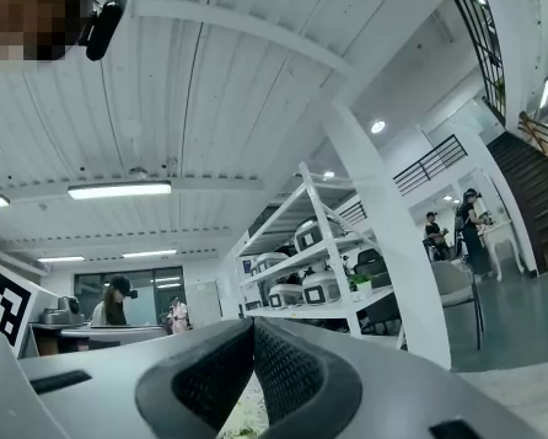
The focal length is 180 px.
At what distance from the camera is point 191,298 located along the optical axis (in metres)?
4.553

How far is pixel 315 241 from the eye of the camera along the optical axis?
4.553 feet

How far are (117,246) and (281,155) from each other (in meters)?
3.887

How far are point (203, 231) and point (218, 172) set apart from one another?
2.050m

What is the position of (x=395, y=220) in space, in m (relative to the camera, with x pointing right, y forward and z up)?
(0.837, 1.178, -0.002)

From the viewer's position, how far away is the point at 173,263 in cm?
478.5

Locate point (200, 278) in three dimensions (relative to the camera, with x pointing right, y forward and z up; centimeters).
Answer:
(-207.2, 486.8, -168.2)

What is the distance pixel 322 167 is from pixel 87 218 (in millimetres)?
6284

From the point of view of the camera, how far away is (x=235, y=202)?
3.286 m

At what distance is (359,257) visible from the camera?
8.029 ft

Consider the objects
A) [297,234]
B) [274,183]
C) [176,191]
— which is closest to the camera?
[297,234]

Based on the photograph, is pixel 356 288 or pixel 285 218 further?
pixel 285 218

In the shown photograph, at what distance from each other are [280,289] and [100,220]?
3349 millimetres

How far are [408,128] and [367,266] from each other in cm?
592.5

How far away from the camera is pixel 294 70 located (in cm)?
143.2

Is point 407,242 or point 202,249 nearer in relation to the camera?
point 407,242

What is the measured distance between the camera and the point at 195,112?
1.546 metres

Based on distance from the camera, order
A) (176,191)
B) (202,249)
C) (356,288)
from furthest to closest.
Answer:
(202,249) → (176,191) → (356,288)

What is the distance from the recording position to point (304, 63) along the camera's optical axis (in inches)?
54.45

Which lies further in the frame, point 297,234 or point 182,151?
point 182,151

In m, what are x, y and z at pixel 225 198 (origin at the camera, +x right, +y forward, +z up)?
(-0.825, 3.087, 0.363)

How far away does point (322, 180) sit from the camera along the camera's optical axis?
53.66 inches

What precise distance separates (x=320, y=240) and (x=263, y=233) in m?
0.725
